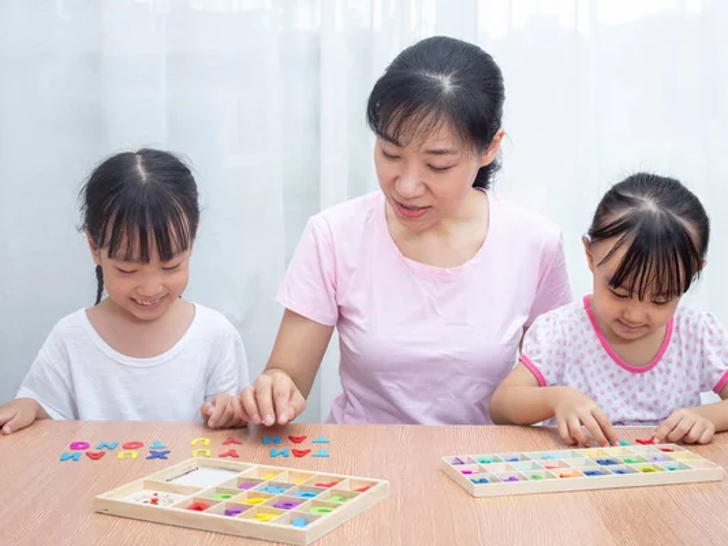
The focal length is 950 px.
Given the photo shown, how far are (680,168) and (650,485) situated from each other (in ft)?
3.96

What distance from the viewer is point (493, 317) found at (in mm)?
1550

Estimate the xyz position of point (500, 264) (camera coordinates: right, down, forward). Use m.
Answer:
(0.23, -0.01, 1.58)

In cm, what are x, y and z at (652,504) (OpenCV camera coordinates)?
(29, 23, 94)

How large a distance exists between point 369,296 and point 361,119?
64 centimetres

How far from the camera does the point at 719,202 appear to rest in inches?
80.6

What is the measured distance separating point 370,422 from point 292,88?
84 cm

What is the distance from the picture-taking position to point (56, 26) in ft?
6.83

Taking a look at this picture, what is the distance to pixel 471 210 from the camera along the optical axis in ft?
5.31

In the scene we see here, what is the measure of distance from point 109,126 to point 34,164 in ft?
0.63

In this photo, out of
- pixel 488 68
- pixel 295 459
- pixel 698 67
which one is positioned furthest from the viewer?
pixel 698 67

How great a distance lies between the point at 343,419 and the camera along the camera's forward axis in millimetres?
1602

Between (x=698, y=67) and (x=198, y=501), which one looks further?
(x=698, y=67)

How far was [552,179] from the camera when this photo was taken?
6.76 ft

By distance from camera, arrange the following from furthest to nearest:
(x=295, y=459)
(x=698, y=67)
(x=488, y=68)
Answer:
(x=698, y=67), (x=488, y=68), (x=295, y=459)

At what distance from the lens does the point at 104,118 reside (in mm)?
2098

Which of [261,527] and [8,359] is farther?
[8,359]

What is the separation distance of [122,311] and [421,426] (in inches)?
25.7

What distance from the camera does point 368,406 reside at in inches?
62.1

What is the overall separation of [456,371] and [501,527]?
67cm

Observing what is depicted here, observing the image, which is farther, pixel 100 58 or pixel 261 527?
pixel 100 58

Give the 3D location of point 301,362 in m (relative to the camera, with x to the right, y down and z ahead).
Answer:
(-0.10, 0.14, 1.54)

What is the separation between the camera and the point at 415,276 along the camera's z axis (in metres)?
1.54
